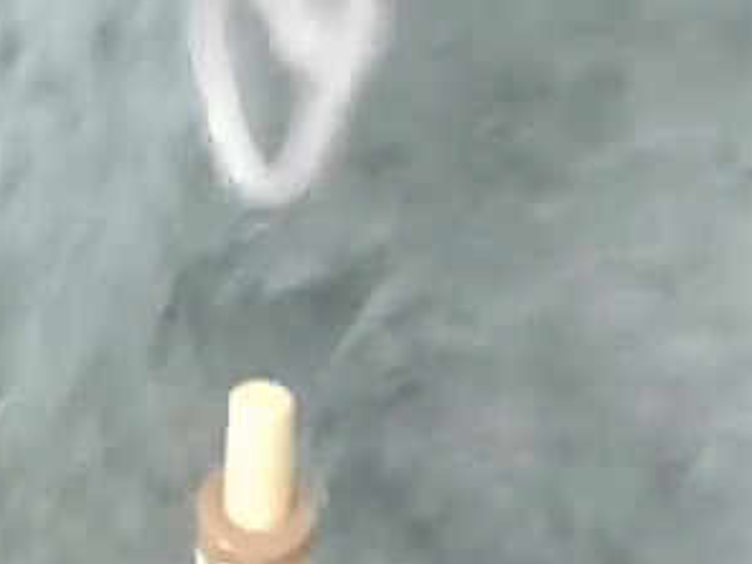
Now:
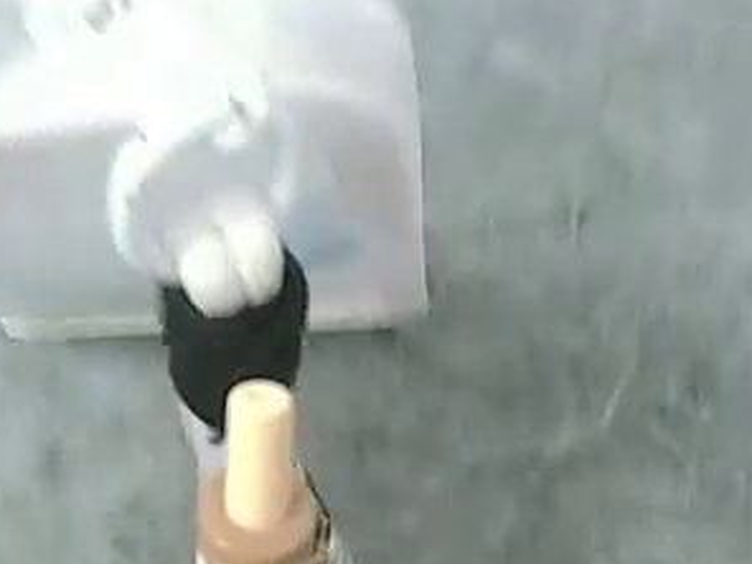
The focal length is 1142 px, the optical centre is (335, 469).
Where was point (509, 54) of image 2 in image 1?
out of view
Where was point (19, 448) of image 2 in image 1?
out of view
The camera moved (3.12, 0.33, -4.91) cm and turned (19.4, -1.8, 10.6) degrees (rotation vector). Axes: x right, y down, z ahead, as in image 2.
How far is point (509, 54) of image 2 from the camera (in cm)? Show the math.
In image 1: out of view, so can't triangulate
Estimated depth ≈ 39.4 cm
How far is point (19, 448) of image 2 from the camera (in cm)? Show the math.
In image 1: out of view, so can't triangulate
Estimated depth ≈ 34.3 cm
